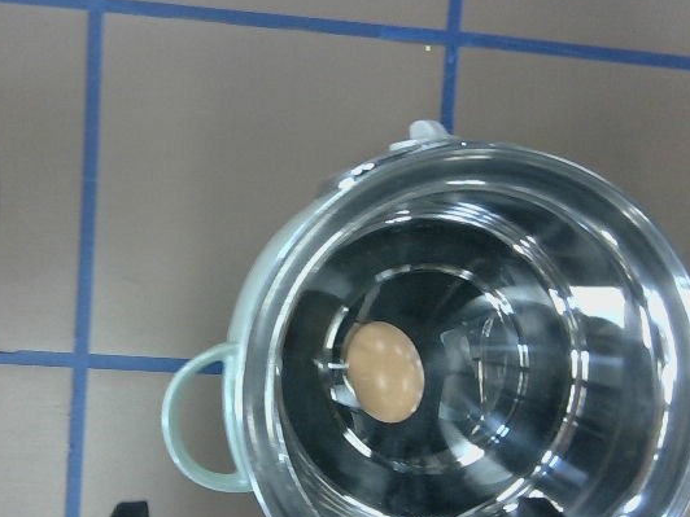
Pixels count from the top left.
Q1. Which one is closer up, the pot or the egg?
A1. The pot.

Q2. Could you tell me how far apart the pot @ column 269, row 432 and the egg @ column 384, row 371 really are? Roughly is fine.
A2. 0.09 metres.

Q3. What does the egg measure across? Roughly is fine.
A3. 0.04 metres.

